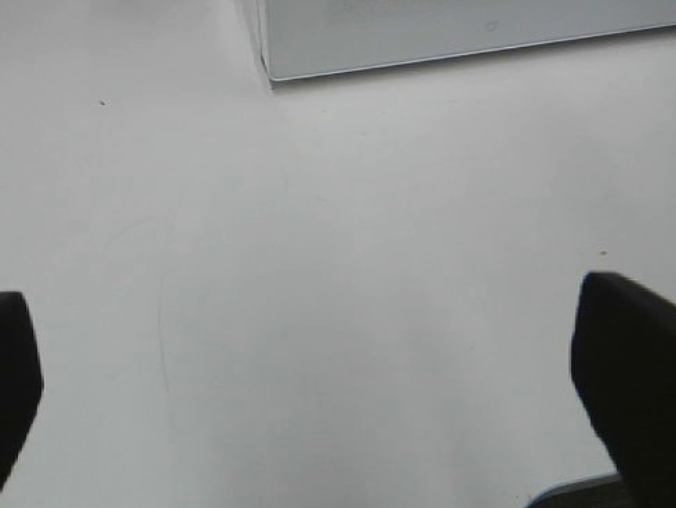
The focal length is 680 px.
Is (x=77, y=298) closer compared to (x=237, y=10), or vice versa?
(x=77, y=298)

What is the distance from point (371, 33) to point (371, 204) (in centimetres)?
14.2

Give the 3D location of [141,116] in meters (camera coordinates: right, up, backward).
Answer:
(-0.157, 0.109, -0.531)

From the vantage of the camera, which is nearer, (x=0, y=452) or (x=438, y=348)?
(x=0, y=452)

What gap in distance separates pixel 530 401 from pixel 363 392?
94 mm

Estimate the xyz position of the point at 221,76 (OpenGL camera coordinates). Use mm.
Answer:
(-98, 149, -561)

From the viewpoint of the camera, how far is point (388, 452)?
0.381m

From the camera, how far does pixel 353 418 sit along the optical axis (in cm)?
39.1

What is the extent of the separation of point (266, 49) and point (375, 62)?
0.093 meters

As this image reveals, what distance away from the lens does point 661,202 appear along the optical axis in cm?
49.0

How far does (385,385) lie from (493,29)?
309 mm

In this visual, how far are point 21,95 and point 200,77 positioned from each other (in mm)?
146

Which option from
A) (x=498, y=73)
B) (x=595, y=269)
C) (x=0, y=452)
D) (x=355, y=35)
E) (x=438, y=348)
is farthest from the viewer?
(x=498, y=73)

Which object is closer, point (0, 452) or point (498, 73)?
point (0, 452)

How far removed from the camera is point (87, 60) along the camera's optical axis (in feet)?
1.869

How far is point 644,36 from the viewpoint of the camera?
0.603 m

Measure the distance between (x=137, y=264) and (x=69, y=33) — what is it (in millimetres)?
272

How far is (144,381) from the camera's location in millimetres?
400

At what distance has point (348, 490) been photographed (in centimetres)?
36.8

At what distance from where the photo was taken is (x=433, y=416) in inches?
15.49

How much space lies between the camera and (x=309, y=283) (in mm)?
442

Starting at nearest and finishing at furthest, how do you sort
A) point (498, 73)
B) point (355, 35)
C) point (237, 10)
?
point (355, 35), point (498, 73), point (237, 10)

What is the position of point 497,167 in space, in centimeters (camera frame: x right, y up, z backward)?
(11.8, 6.4, -50.6)
